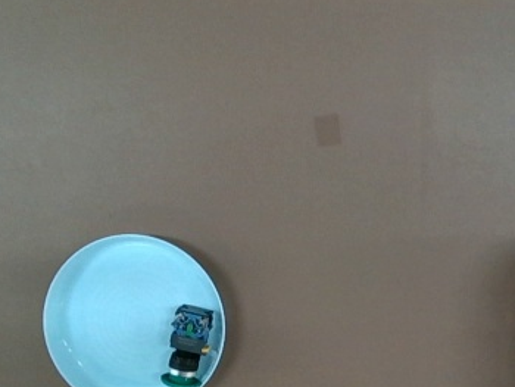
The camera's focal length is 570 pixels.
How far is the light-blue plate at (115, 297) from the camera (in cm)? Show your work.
True size ≈ 18.5 cm
Edge pixels: (43, 324), (224, 324)
Apparent size = 224 − 43 = 181 px
Distance = focal length × true size ÷ apparent size = 570 × 18.5 ÷ 181 = 58.3 cm
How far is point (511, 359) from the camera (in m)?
0.58
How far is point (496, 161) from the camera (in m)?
0.56
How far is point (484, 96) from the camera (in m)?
0.56
